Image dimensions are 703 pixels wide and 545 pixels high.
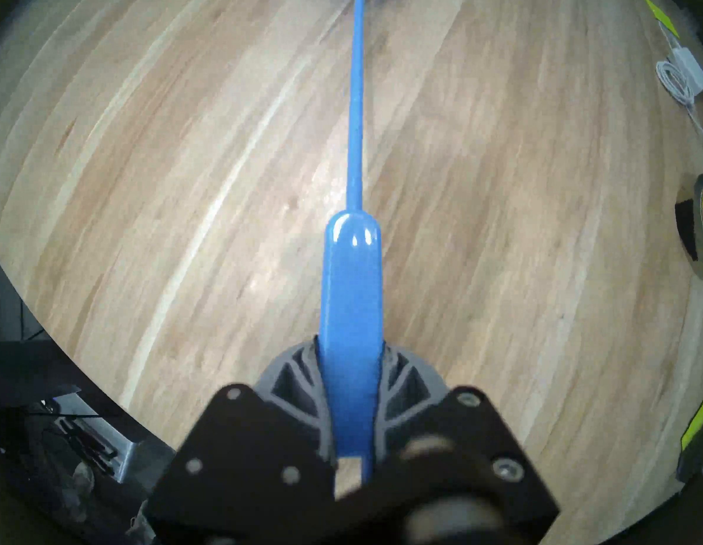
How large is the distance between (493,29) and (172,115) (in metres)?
0.31

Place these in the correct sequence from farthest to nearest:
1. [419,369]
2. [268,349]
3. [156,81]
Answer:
[156,81], [268,349], [419,369]

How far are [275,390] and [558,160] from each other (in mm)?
270

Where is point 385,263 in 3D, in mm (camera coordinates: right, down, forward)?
(25, -7, 207)

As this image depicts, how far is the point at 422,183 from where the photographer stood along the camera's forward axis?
213 mm

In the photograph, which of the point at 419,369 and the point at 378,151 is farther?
the point at 378,151

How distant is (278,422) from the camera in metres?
0.07

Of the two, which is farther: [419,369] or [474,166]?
[474,166]

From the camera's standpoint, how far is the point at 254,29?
229 mm

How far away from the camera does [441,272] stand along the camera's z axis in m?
0.21

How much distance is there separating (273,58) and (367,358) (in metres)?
0.26

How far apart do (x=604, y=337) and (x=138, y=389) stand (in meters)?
0.37

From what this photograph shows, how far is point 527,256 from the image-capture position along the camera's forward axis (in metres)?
0.21

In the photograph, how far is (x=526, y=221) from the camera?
0.21m

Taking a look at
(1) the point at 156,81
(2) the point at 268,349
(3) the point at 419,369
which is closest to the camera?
(3) the point at 419,369

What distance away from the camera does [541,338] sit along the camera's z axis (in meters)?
0.20

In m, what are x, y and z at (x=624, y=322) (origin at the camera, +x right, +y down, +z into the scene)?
(0.227, 0.043, 0.202)

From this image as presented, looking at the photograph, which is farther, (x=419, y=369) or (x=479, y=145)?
(x=479, y=145)

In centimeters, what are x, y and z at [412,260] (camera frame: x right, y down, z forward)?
(4.5, -0.9, 20.7)

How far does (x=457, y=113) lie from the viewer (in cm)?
21.9

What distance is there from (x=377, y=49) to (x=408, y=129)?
0.09 meters

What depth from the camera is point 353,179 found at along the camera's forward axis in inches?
5.17

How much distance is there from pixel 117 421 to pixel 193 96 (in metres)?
0.79
